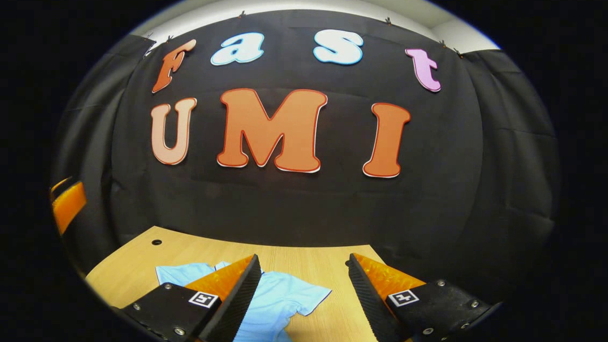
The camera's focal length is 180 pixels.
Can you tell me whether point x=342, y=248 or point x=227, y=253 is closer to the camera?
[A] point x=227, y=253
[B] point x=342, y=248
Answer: A
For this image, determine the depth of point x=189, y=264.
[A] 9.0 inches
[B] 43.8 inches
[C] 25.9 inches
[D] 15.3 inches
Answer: D
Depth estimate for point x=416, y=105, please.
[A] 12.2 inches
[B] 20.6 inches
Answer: B
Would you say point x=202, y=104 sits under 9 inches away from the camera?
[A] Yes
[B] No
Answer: B
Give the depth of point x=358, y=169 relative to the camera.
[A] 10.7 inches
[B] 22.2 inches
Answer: B
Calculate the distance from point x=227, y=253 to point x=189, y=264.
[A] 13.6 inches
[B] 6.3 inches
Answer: B
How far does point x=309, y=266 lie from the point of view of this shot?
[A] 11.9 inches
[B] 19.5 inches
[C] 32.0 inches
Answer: B
